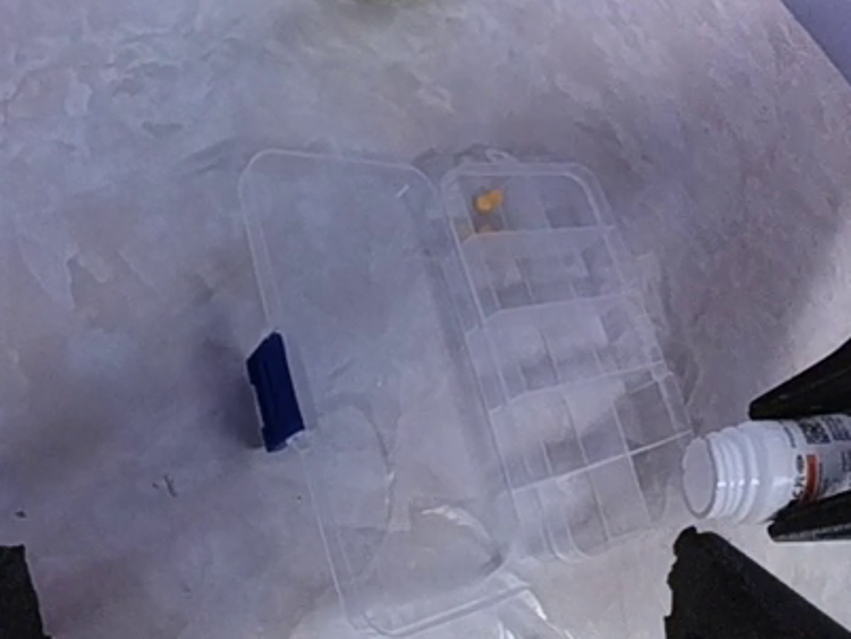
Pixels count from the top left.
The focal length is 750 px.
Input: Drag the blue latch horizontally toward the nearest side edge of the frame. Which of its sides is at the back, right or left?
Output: right
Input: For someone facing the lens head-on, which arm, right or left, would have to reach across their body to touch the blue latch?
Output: left
